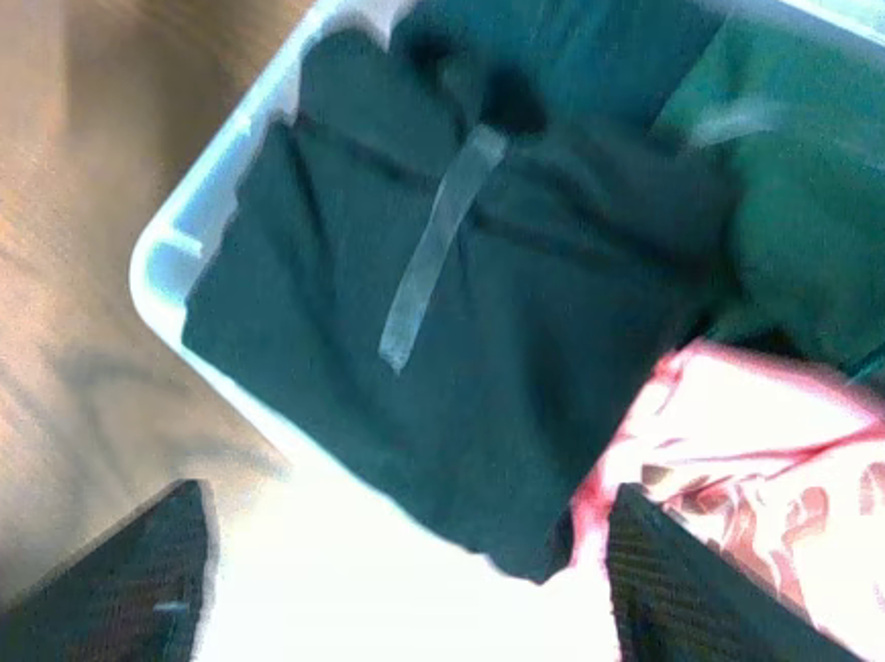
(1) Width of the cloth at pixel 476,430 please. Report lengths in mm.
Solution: 162 mm
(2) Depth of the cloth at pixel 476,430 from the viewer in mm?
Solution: 219 mm
